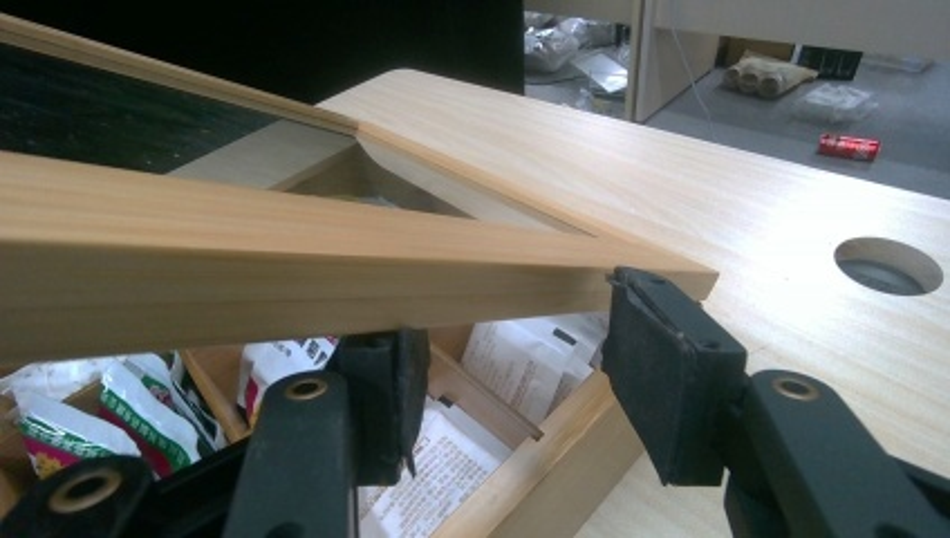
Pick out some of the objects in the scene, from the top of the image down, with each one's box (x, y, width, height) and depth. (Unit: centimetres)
clear plastic bag: [558, 18, 58, 29]; 208.3 cm
clear plastic bag: [524, 29, 56, 43]; 201.3 cm
clear plastic bag: [793, 83, 83, 40]; 148.0 cm
red soda can: [818, 134, 63, 27]; 135.0 cm
green white snack packet: [101, 363, 98, 114]; 17.1 cm
green white snack packet: [16, 392, 125, 85]; 17.2 cm

